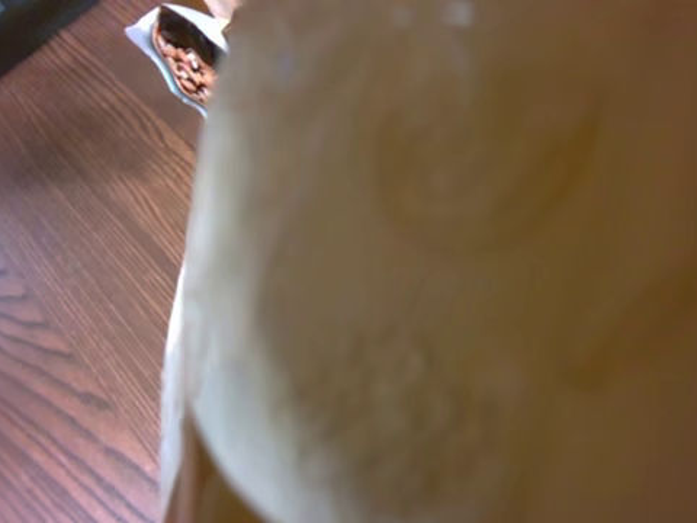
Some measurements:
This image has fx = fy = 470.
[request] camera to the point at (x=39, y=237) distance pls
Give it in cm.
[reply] 37.8 cm.
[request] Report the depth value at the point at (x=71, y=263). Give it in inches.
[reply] 14.4 in.
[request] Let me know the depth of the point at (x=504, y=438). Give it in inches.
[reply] 4.3 in.
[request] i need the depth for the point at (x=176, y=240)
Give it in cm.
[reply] 35.5 cm.
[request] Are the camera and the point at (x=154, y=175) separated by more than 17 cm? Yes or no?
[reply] Yes.
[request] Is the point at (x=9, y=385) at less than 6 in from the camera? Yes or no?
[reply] No.
